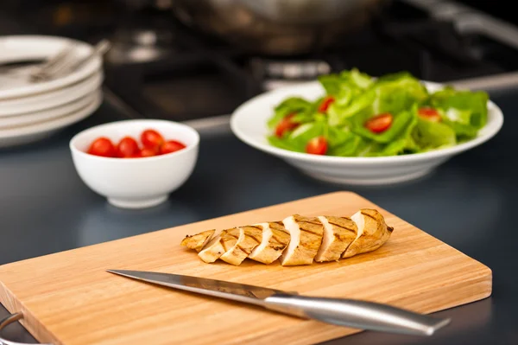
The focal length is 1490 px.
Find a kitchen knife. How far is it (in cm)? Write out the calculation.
Position in the image: (302, 303)
Edge pixels: (108, 270), (445, 324)
Apparent span = √((445 − 108)² + (324 − 270)²) = 341 px
Actual span ≈ 24.6 cm
Distance from the camera = focal length × actual span ÷ apparent span = 1490 × 24.6 ÷ 341 = 107.5 cm
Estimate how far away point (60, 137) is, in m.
1.524
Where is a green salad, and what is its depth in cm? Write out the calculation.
Position in the image: (376, 118)
Edge pixels: (268, 123), (487, 111)
Apparent span = √((487 − 268)² + (123 − 111)²) = 219 px
Actual span ≈ 20.6 cm
Distance from the camera = focal length × actual span ÷ apparent span = 1490 × 20.6 ÷ 219 = 140.2 cm
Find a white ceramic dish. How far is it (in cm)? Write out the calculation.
Position in the image: (347, 167)
Edge pixels: (230, 125), (489, 138)
Apparent span = √((489 − 230)² + (138 − 125)²) = 259 px
Actual span ≈ 23.8 cm
Distance from the camera = focal length × actual span ÷ apparent span = 1490 × 23.8 ÷ 259 = 136.9 cm
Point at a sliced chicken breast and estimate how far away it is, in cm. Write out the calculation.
Position in the image: (302, 239)
Edge pixels: (294, 265), (308, 217)
Apparent span = √((308 − 294)² + (265 − 217)²) = 50 px
Actual span ≈ 3.9 cm
Distance from the camera = focal length × actual span ÷ apparent span = 1490 × 3.9 ÷ 50 = 116.2 cm
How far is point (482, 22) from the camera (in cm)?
186.2
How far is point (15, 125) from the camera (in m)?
1.445
